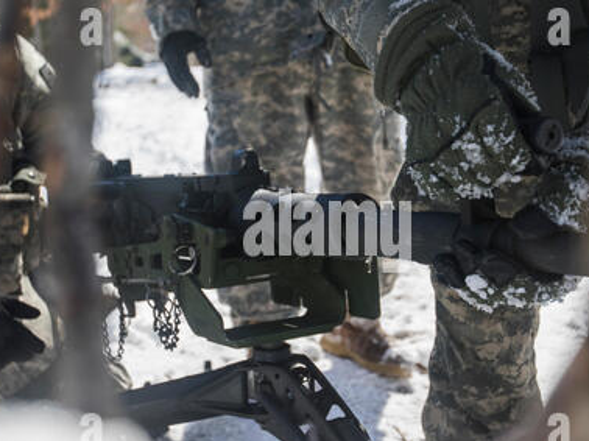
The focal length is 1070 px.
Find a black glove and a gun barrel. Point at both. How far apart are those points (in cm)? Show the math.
Black glove: at (491, 256), depth ≈ 156.0 cm
Gun barrel: at (419, 234), depth ≈ 163.5 cm
Difference in the image plane ≈ 10.3 cm
Depth difference = 163.5 - 156.0 = 7.5 cm
Distance = sqrt(difference in the image plane^2 + depth difference^2) = sqrt(10.3^2 + 7.5^2) = 12.7 cm
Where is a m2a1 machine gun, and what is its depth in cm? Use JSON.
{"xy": [214, 254], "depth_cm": 180.6}
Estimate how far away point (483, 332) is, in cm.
195.8
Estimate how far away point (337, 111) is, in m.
3.149
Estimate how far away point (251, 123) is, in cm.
300.0
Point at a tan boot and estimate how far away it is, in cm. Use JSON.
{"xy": [365, 348], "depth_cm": 300.7}
